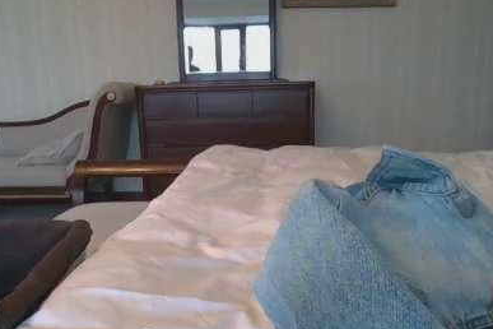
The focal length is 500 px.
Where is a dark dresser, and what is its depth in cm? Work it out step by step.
Location: (185, 117)
Edges: (139, 122), (314, 116)
Span in pixels = √((314 − 139)² + (122 − 116)²) = 175 px
Actual span ≈ 112.6 cm
Distance from the camera = focal length × actual span ÷ span in pixels = 500 × 112.6 ÷ 175 = 321.7 cm
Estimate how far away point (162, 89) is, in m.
3.21
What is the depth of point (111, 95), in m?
2.99
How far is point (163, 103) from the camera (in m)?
3.23
